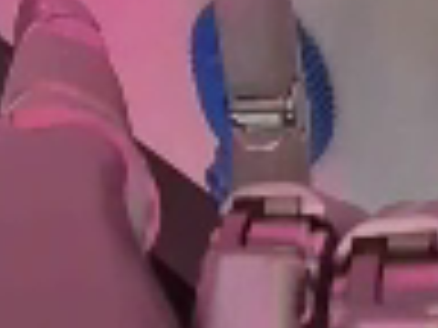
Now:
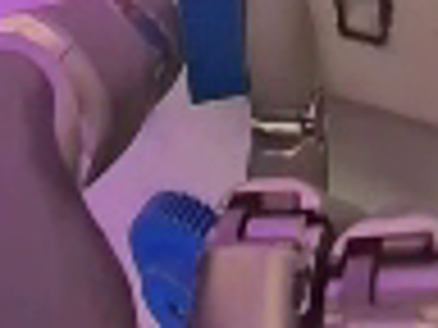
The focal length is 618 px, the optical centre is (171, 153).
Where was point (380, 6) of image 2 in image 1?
out of view
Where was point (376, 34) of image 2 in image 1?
out of view
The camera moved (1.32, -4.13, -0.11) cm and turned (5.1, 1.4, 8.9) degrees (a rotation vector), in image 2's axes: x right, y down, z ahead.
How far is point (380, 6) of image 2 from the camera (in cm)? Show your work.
Match in image 1: out of view, so can't triangulate
Depth ~ 11.7 cm
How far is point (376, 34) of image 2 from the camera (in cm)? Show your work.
Match in image 1: out of view, so can't triangulate
Depth ~ 12.1 cm
